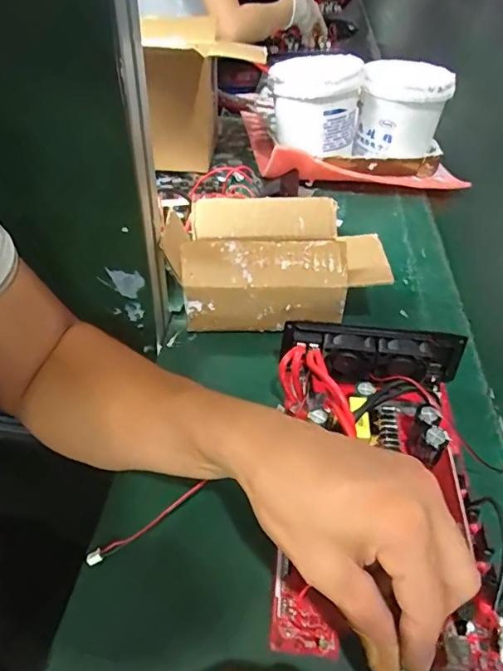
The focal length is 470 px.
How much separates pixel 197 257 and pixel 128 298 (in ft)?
0.250

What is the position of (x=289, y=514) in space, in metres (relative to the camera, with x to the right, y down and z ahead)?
(0.017, 0.081, 0.216)

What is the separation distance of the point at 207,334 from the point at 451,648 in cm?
29.7

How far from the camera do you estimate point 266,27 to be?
1157 millimetres

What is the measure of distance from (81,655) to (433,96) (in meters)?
0.671

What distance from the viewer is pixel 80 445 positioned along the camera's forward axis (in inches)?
12.93

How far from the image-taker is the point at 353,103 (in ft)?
2.106

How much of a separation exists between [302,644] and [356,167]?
22.37 inches

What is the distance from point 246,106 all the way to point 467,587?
2.459 feet

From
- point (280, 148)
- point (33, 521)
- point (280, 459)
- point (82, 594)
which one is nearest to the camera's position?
point (280, 459)

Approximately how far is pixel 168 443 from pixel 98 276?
0.490 ft

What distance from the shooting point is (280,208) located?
0.469m

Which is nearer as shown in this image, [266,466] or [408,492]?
[408,492]

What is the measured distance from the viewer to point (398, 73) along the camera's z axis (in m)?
0.635

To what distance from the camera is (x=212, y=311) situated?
0.426 metres

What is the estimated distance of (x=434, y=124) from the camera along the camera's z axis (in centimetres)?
63.1

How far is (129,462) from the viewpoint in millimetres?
308

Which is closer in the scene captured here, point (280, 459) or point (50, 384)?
point (280, 459)

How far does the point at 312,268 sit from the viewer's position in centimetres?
41.2

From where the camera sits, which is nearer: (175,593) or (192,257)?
(175,593)

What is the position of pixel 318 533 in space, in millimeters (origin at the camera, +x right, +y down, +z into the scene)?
(29, 87, 209)

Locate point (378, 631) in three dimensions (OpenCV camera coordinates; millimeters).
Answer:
(57, 132, 212)

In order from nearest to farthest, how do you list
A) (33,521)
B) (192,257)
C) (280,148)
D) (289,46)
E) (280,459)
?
(280,459), (192,257), (33,521), (280,148), (289,46)
